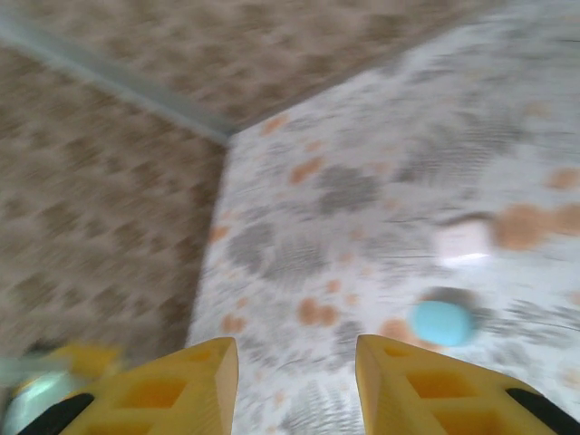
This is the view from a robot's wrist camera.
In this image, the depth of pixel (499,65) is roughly 0.392 metres.
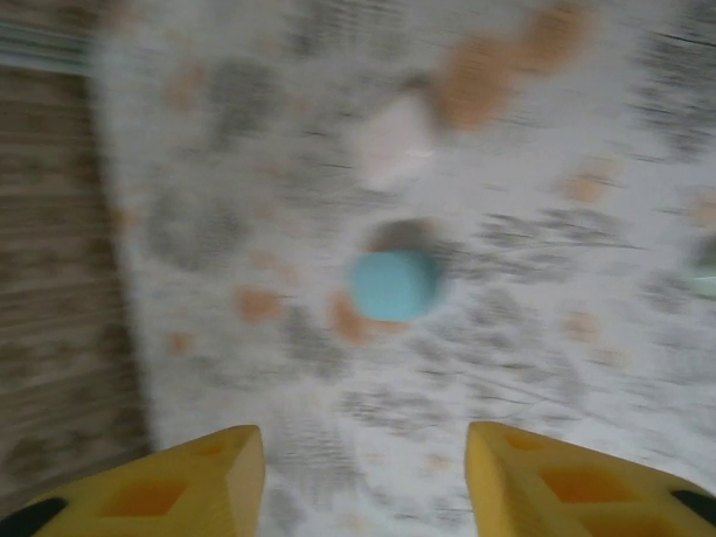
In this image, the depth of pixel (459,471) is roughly 0.271 metres.
